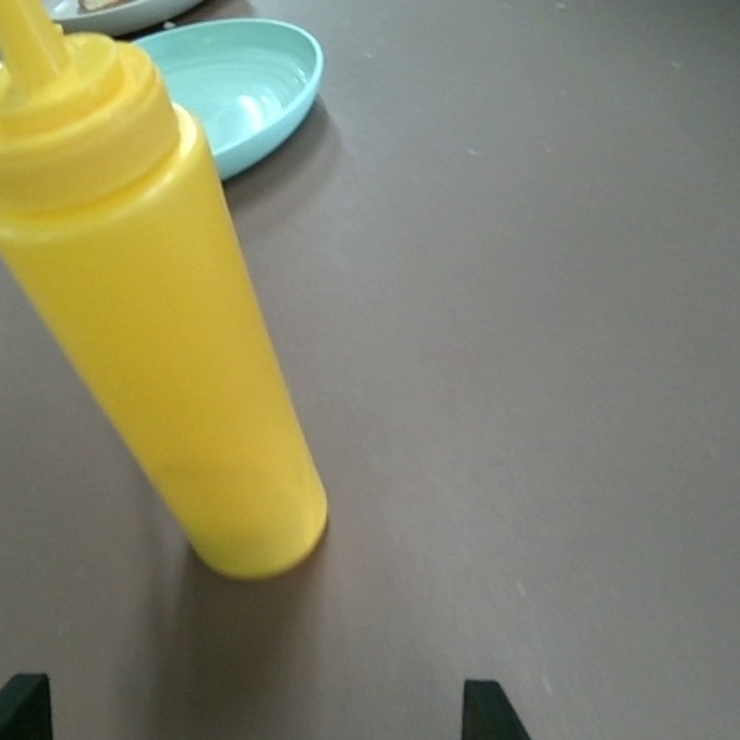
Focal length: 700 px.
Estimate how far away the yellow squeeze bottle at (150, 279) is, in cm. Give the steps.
Actual size ≈ 4.3 cm
Edges: (41, 316), (241, 250)
Size in the image = √((241 − 41)² + (316 − 250)²) = 211 px
Depth = focal length × actual size / size in the image = 700 × 4.3 / 211 = 14.3 cm
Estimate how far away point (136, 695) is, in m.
0.207
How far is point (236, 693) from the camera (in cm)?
20.2
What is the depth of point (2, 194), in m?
0.119
